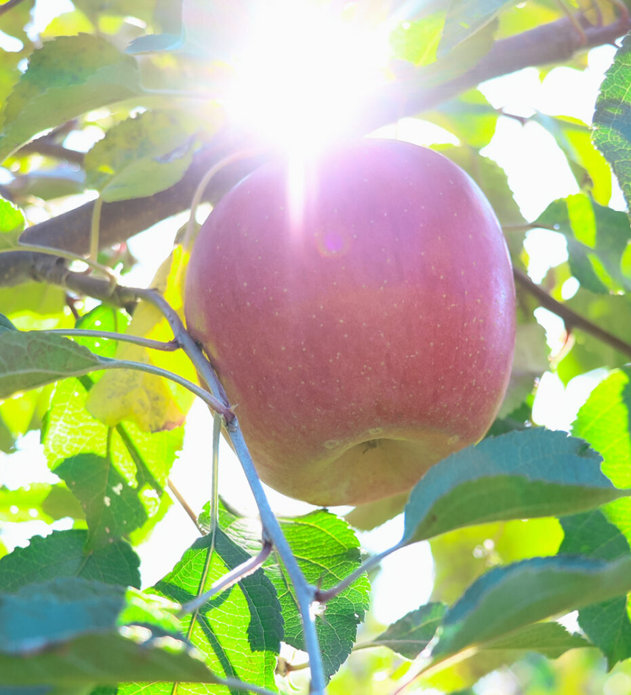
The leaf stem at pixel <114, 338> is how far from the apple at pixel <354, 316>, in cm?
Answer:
5.7 cm.
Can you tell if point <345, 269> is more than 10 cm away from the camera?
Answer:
Yes.
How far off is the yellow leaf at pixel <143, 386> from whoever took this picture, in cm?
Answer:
30.2 cm.
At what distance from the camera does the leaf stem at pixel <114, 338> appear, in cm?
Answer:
26.5 cm.
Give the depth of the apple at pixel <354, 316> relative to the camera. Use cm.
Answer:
25.7 cm.
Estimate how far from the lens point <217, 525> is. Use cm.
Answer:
29.4 cm.
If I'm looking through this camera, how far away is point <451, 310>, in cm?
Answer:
26.3 cm.
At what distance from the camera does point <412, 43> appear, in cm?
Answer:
29.4 cm.
